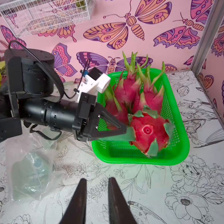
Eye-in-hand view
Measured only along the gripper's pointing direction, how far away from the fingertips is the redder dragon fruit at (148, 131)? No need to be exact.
16 centimetres

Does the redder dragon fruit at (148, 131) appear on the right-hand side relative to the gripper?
Yes

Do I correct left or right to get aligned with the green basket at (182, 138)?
Right

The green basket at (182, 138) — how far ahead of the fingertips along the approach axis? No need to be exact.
22 centimetres

